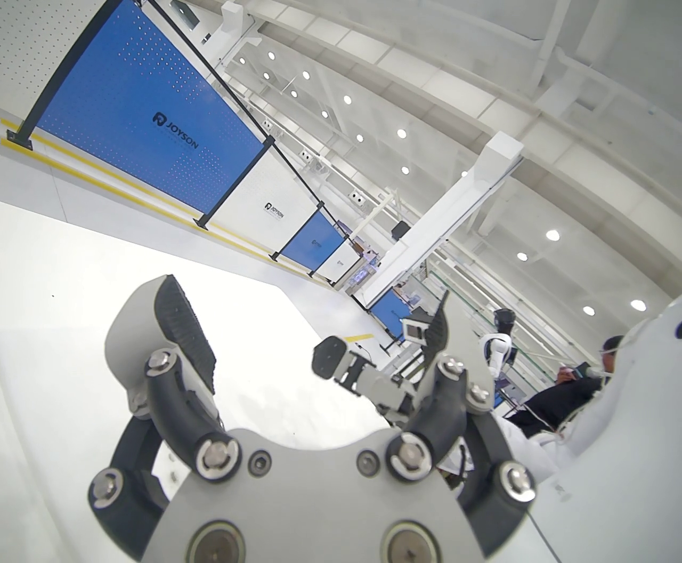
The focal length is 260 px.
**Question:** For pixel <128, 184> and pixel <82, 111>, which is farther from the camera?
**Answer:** pixel <128, 184>

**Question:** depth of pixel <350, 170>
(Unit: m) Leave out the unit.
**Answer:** 6.48

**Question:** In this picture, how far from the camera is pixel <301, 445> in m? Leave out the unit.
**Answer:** 0.41

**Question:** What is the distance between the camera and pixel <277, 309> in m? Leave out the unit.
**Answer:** 0.78

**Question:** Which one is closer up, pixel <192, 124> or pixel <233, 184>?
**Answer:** pixel <192, 124>

